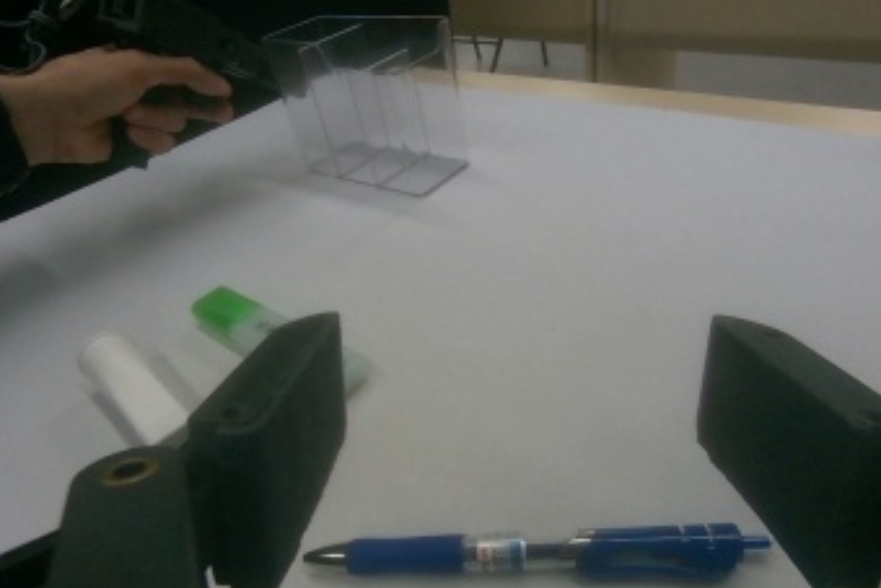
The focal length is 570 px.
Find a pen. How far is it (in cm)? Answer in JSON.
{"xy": [690, 550], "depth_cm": 16.9}
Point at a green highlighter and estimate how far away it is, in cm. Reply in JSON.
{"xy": [237, 317], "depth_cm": 29.0}
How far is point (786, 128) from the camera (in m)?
0.40
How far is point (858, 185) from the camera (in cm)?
33.0
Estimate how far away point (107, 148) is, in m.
0.38
